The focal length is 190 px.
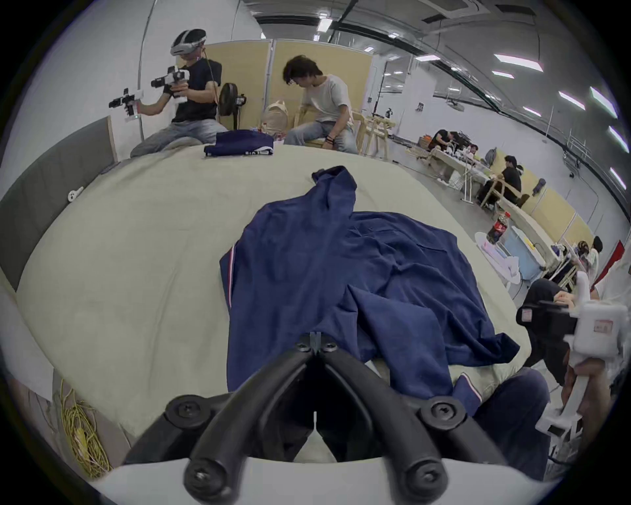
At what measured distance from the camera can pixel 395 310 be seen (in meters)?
0.245

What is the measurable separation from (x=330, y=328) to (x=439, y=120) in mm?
9074

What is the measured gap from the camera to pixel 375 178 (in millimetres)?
726

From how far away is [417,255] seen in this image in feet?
1.215

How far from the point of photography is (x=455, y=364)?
0.732 ft

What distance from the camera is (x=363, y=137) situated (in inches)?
50.47

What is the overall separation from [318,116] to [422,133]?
24.477ft

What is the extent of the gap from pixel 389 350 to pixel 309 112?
1.737 m

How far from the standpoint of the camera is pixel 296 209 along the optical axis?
1.360ft

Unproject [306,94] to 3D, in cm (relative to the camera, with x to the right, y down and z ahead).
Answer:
(-7.8, -135.8, 121.5)

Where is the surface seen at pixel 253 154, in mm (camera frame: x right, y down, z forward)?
(-276, -443, 732)

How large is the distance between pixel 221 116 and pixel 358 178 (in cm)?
161.4

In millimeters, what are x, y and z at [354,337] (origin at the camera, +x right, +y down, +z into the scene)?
(47, 102, 210)

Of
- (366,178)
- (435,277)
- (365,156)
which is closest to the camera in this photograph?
(435,277)

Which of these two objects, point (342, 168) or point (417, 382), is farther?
point (342, 168)

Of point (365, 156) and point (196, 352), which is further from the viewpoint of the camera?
point (365, 156)

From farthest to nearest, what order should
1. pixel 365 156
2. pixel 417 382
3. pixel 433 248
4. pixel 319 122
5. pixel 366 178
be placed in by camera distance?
pixel 365 156 > pixel 319 122 > pixel 366 178 > pixel 433 248 > pixel 417 382

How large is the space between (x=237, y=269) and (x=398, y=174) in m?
0.931

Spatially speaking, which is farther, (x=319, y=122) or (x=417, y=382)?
(x=319, y=122)

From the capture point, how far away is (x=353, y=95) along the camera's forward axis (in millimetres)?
1404

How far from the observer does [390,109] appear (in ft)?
18.093

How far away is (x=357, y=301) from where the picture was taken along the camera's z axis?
0.842 ft

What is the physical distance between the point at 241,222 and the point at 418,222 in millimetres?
479
